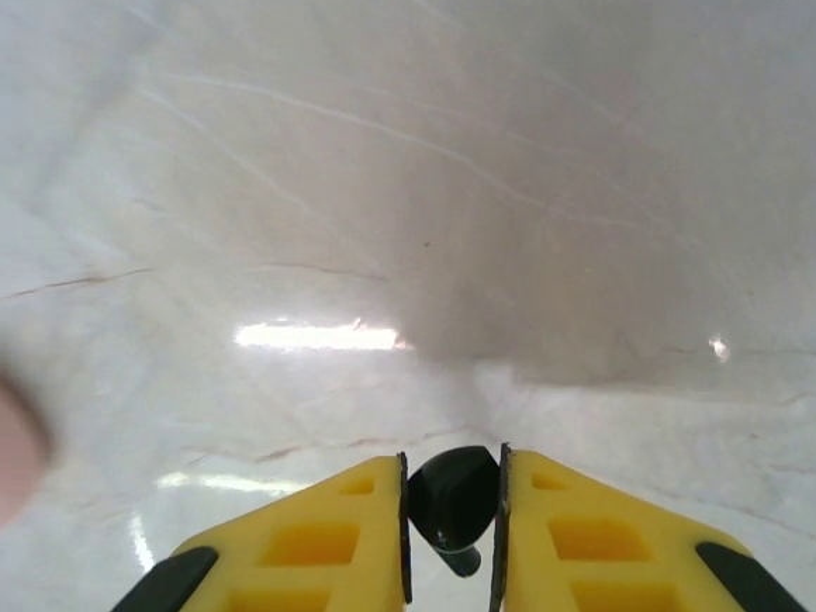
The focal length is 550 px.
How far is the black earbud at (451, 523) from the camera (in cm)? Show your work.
Physical size: about 1.9 cm
Edges: (450, 565), (455, 447)
Size in pixels = sqrt((455 - 450)^2 + (565 - 447)^2) = 118 px
Depth = focal length * physical size / size in pixels = 550 * 1.9 / 118 = 8.9 cm
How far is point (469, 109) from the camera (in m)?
0.087
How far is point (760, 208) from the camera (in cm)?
8.6
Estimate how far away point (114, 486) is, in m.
0.140
